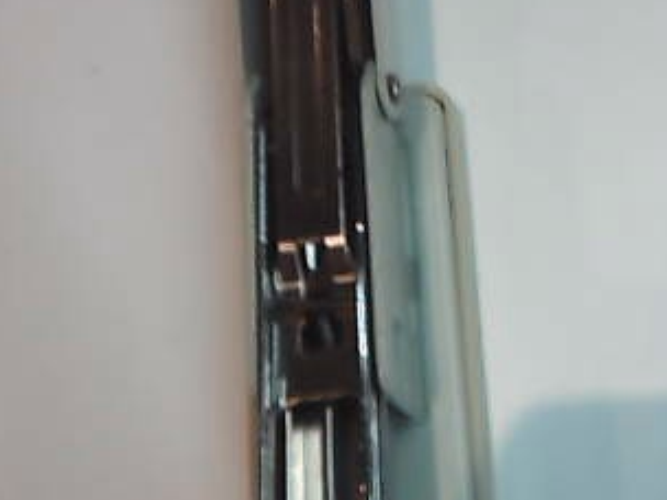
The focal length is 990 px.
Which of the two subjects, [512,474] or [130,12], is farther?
[130,12]

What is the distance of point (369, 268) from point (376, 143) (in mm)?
21

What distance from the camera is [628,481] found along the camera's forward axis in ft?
0.481

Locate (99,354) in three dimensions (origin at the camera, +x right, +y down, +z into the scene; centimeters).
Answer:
(-4.0, 1.8, 18.0)

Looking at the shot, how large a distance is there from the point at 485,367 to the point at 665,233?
0.121 ft

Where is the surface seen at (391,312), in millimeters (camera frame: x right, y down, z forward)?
(8, 9, 145)

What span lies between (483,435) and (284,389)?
3.6 centimetres

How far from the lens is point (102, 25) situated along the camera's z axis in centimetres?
20.4

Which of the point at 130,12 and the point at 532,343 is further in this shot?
the point at 130,12

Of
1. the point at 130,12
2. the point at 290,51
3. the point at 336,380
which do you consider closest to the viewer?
the point at 336,380

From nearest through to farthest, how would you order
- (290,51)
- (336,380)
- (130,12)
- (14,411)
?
(336,380), (290,51), (14,411), (130,12)

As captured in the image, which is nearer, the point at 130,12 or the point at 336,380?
the point at 336,380

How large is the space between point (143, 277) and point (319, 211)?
50mm

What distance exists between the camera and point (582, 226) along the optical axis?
163 mm

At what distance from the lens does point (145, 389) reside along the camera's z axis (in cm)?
17.5

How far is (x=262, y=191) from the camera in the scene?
148 millimetres

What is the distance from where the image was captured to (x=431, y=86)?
7.02 inches

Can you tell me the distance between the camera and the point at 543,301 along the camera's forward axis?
160 millimetres

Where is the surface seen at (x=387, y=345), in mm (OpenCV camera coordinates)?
(7, 13, 141)

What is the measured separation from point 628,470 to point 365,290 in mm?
50

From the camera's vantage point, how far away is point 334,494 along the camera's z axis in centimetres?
13.1

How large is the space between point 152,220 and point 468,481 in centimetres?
7.5

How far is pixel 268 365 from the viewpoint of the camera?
14.0 cm
